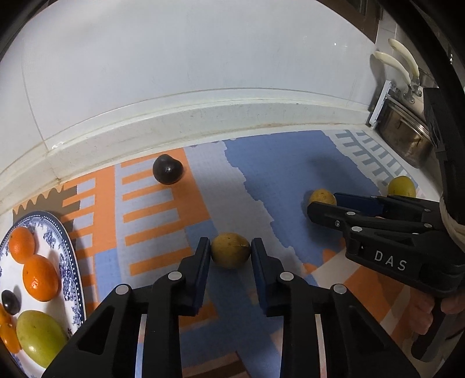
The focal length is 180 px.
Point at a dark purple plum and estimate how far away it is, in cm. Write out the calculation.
Location: (168, 169)
Opposite edges: (160, 183), (174, 158)
Apparent size = sqrt((174 - 160)^2 + (183 - 158)^2) = 29 px
Physical size: about 2.7 cm
Distance = focal length * physical size / apparent size = 180 * 2.7 / 29 = 16.8 cm
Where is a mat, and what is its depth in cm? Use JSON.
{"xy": [163, 220], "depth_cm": 14.3}
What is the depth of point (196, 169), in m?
0.185
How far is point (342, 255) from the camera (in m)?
0.132
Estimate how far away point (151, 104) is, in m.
0.180
